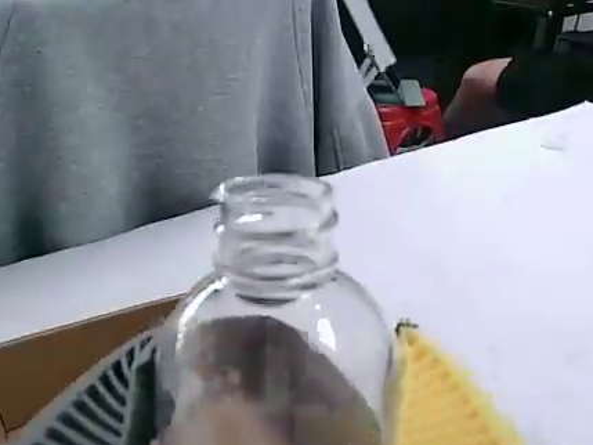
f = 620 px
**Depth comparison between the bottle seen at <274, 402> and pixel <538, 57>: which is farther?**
Of the bottle seen at <274, 402> and pixel <538, 57>, the one farther from the camera is pixel <538, 57>.

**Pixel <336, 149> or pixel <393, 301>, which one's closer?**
Of the two, pixel <393, 301> and pixel <336, 149>, the one nearest the camera is pixel <393, 301>.

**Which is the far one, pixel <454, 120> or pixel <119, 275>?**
As for pixel <454, 120> and pixel <119, 275>, the farther away is pixel <454, 120>.

